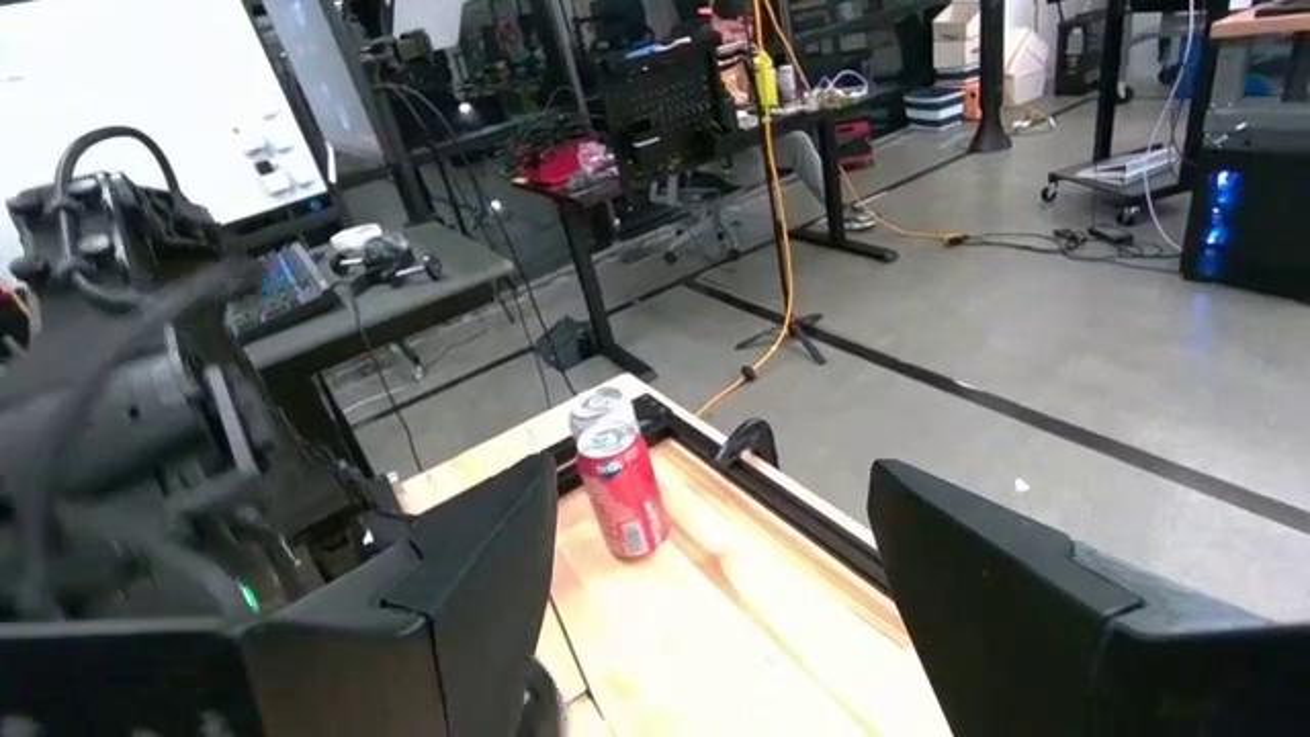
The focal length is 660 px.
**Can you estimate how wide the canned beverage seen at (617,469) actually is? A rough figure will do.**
63 mm

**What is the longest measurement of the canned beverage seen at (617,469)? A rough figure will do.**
132 mm

